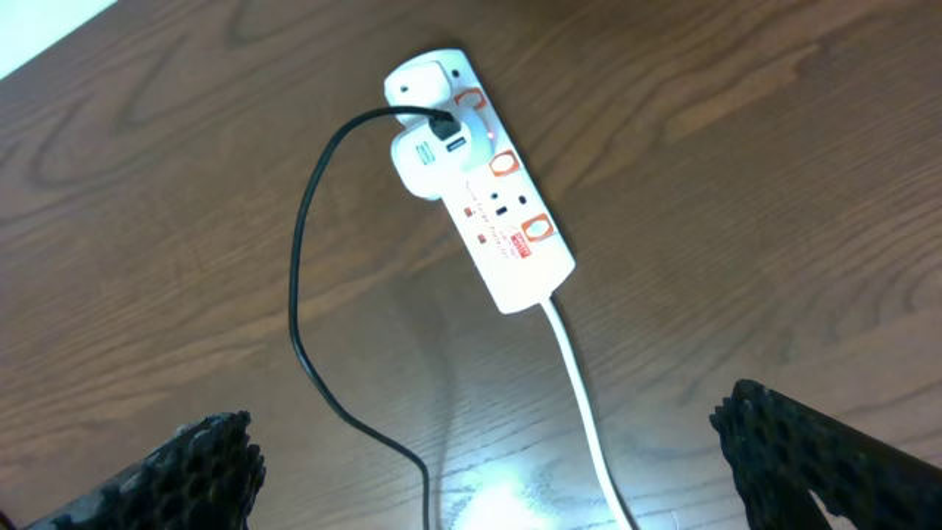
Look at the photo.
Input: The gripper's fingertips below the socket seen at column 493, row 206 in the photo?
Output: Yes.
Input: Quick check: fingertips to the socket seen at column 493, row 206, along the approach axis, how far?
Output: 26.3 cm.
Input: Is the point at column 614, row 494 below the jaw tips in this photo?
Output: Yes.
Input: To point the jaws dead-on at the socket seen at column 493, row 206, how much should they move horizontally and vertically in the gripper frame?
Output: Right: 1.8 cm / down: 3.7 cm.
